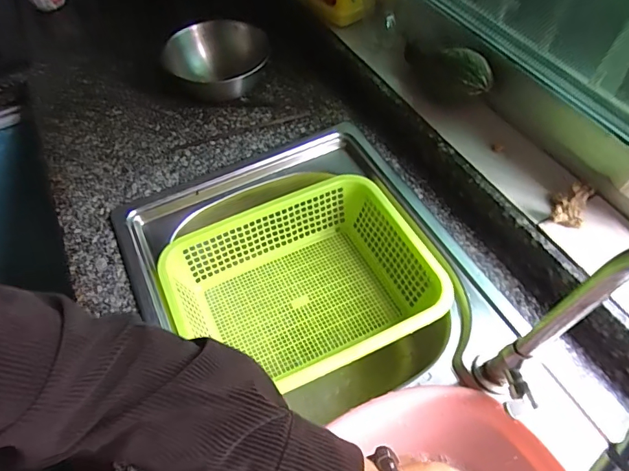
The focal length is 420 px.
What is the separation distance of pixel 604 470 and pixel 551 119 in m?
0.472

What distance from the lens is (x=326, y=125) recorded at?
715mm

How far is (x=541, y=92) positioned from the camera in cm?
57.0

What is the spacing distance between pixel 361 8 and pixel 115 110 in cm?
46.2

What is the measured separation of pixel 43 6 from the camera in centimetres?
98.5

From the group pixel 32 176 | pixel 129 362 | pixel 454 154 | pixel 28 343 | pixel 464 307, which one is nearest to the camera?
pixel 28 343

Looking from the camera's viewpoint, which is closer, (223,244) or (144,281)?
(144,281)

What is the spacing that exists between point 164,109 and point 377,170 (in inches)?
15.22

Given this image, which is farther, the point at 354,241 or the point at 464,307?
the point at 354,241

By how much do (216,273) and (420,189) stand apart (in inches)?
12.90

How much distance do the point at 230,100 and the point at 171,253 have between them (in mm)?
316

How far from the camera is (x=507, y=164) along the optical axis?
2.006 feet

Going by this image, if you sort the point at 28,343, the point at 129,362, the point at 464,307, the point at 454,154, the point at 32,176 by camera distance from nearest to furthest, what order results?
the point at 28,343, the point at 129,362, the point at 464,307, the point at 454,154, the point at 32,176

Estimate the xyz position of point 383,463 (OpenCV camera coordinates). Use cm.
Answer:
(4.9, 16.5, 30.3)

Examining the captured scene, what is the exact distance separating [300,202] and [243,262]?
0.430ft

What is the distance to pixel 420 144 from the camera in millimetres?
642

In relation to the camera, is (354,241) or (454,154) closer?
(454,154)

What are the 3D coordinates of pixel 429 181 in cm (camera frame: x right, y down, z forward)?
(16.3, -7.6, 63.4)

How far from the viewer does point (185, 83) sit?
0.701 meters

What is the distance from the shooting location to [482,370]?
0.476 m

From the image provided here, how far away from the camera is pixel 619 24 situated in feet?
2.082

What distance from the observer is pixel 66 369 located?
0.240 m

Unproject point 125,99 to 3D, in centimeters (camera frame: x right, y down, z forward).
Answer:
(-35.8, -25.5, 78.6)
